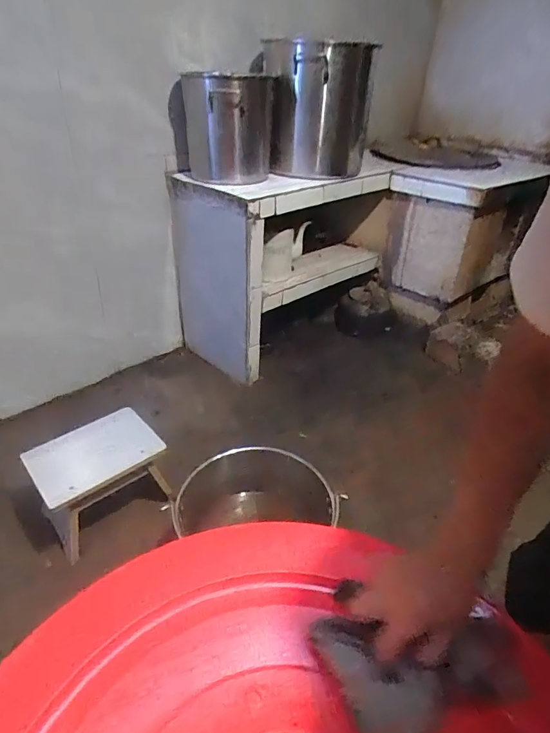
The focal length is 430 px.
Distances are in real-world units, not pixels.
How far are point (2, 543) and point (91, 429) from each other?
406mm

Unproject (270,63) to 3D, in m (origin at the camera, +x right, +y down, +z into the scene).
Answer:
(-0.020, -1.242, 1.780)

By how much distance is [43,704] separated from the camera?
1.349 feet

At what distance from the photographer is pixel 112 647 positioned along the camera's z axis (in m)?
0.455

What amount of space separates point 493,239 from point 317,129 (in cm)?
89.2

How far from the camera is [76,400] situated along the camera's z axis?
1692mm

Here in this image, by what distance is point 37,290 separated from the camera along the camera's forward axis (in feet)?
4.908

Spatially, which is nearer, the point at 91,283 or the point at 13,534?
the point at 13,534

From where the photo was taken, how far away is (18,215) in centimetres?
129.4

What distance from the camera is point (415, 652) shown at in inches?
16.54

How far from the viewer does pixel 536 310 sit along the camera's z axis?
0.368m

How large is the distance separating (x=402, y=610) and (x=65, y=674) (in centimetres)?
34.4

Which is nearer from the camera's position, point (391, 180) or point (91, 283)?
point (91, 283)

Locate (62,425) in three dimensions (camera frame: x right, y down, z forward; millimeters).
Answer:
(-760, 210, 1550)

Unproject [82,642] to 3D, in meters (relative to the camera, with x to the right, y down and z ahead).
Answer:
(-0.201, 0.289, 0.455)

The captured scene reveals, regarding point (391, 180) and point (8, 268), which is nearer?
point (8, 268)

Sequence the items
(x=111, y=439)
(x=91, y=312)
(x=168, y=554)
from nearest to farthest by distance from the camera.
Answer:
1. (x=168, y=554)
2. (x=111, y=439)
3. (x=91, y=312)

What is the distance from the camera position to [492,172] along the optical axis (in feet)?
6.575

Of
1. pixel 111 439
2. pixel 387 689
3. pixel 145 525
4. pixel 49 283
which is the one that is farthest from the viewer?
pixel 49 283

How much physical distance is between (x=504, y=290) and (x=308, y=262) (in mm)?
971

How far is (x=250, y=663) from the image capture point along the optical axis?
0.455 metres

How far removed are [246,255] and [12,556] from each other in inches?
46.36

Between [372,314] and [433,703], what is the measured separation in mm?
1854
